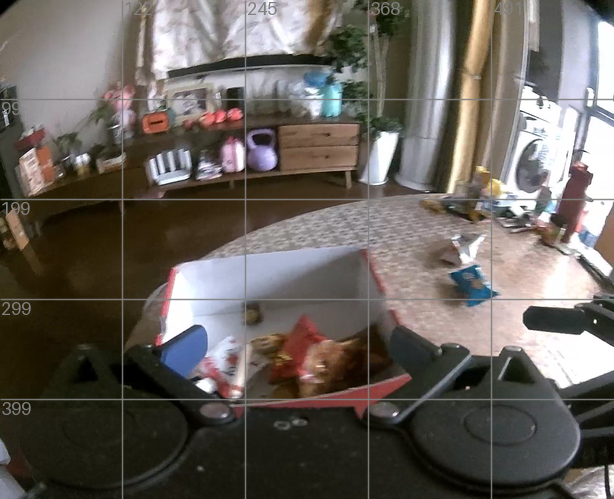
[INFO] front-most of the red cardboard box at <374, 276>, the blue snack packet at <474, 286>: The red cardboard box
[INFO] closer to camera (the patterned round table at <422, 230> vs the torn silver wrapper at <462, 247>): The torn silver wrapper
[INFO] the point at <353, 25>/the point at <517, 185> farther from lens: The point at <517, 185>
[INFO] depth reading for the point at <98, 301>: 111.6cm
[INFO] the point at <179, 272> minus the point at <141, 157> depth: -116.2cm
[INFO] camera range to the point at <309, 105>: 152.7cm
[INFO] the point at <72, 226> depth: 159.3cm
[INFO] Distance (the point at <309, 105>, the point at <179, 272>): 149.9cm
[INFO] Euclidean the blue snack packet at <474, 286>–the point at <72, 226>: 231.1cm
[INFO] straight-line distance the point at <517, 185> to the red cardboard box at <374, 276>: 217.8cm
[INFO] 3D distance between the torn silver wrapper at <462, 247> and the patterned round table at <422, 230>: 11.8cm
